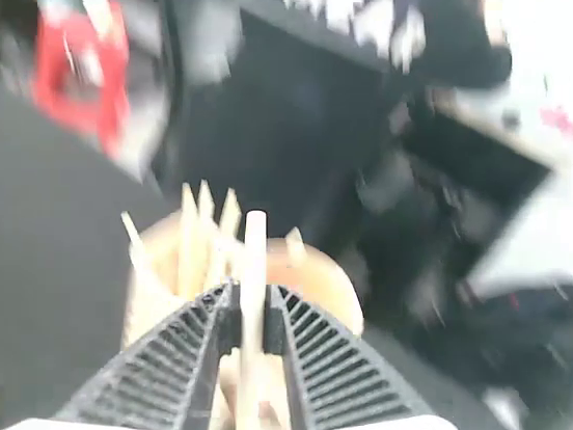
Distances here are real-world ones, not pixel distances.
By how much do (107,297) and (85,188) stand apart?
6.27 inches

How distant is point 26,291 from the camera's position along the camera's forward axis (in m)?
0.424

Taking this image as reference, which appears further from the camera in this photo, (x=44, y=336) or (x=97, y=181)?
(x=97, y=181)

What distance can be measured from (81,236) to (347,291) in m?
0.313

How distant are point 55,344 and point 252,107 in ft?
1.661

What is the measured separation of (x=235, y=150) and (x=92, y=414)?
0.775m

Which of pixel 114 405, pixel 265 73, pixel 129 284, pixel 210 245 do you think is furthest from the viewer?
pixel 265 73

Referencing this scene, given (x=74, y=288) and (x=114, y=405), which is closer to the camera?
(x=114, y=405)

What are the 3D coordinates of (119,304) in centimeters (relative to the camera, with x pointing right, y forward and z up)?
(-15.7, 44.4, -8.5)

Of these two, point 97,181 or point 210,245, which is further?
point 97,181

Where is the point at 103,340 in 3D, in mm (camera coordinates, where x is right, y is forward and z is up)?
(-160, 412, -109)

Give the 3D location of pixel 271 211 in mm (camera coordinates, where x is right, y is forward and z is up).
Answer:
(-28, 877, 7)

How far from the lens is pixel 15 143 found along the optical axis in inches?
22.18

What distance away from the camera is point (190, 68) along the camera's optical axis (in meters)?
0.806

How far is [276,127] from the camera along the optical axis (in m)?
0.794

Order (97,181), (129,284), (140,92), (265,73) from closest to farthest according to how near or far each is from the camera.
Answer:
(129,284) < (97,181) < (265,73) < (140,92)

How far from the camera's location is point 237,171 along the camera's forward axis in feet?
2.809

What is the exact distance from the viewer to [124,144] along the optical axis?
181.1 cm

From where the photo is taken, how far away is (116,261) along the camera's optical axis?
0.481 metres

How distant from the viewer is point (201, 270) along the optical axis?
379mm

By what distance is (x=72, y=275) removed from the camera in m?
0.451

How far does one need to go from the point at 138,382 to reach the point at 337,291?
0.231 metres

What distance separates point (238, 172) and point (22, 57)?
156.8cm
